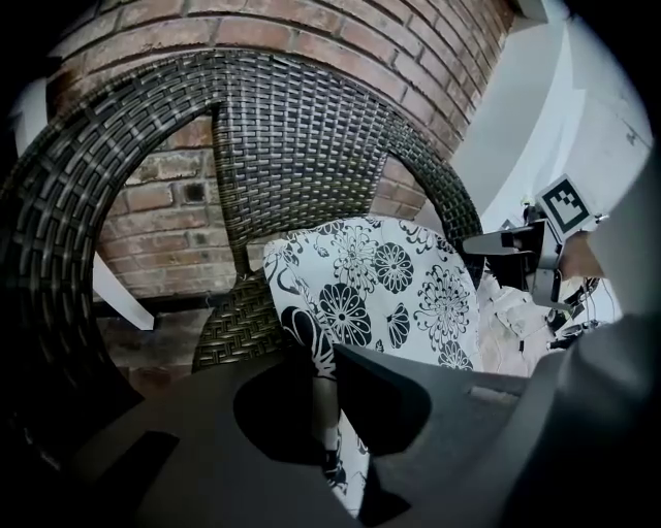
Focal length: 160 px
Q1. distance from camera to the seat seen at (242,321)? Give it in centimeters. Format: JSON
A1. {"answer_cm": 18.3}

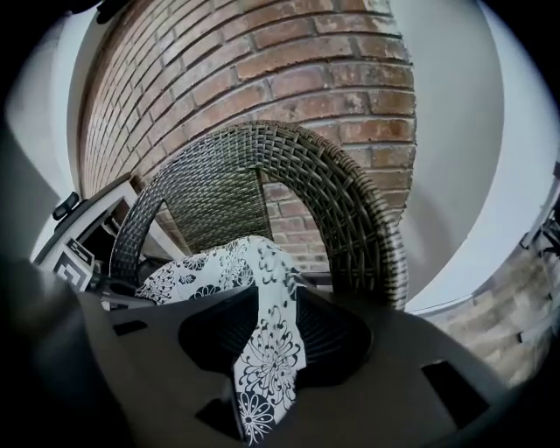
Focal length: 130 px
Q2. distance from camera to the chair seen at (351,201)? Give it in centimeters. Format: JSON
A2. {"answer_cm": 9.6}

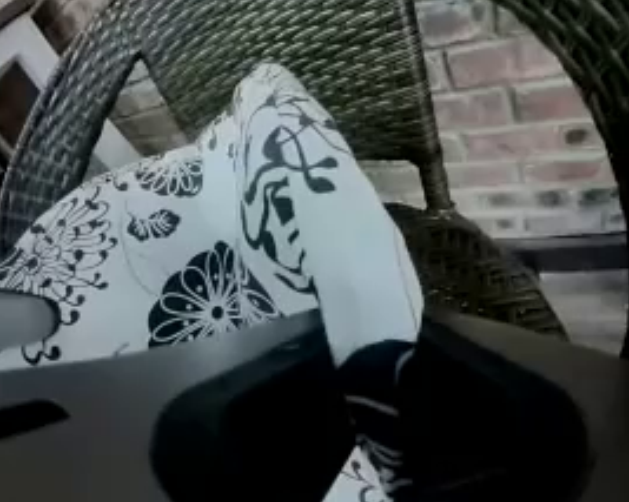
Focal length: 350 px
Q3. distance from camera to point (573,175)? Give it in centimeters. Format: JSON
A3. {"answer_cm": 38.3}

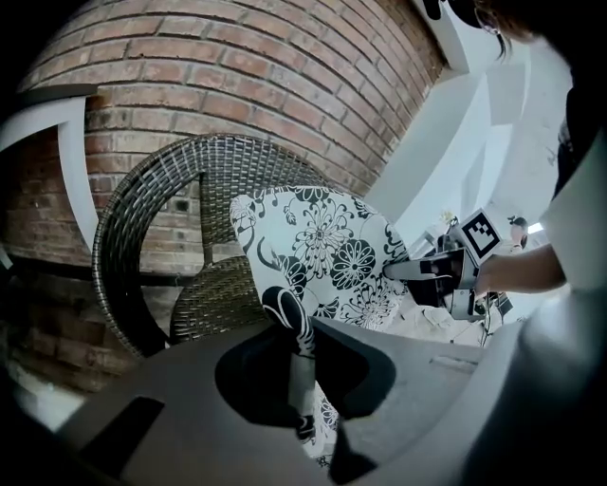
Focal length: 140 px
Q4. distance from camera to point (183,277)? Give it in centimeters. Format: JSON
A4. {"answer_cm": 54.3}

